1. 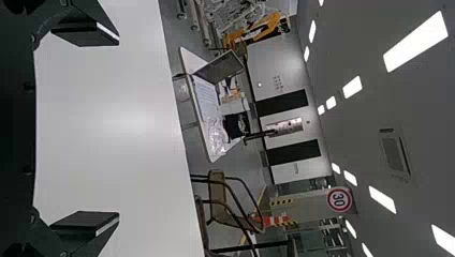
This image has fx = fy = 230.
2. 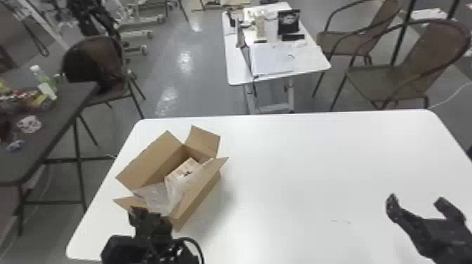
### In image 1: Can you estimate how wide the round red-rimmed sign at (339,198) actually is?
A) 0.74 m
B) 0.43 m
B

